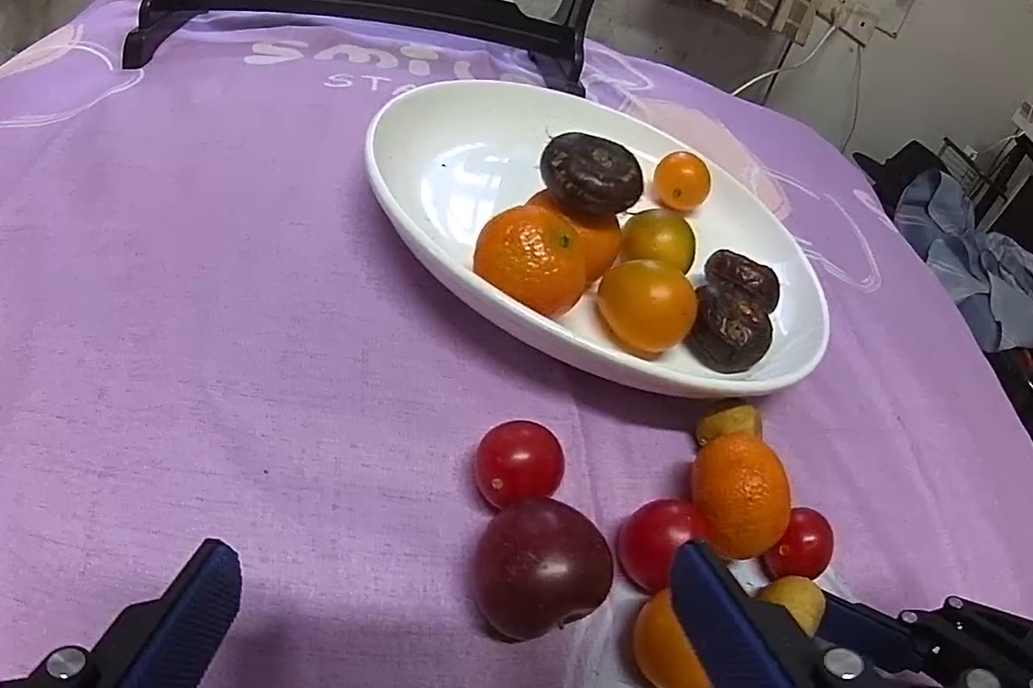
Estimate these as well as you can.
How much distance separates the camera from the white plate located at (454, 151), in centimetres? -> 29.7cm
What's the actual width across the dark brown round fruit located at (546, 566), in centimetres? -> 3.8cm
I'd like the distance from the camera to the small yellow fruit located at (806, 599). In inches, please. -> 6.1in
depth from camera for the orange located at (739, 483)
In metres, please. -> 0.164m
